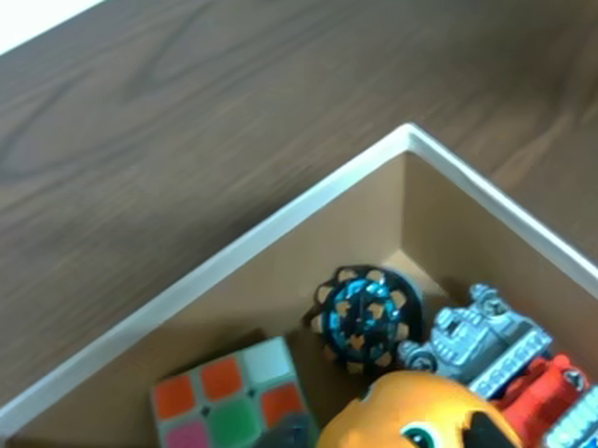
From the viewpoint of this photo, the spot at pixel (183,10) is 17.8 inches away.
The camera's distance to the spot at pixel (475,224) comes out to 8.7 inches.
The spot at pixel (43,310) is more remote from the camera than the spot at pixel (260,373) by 3.9 inches.
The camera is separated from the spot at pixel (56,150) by 15.2 inches.
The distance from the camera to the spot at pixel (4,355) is 12.1 inches.
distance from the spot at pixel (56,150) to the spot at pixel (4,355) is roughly 5.7 inches
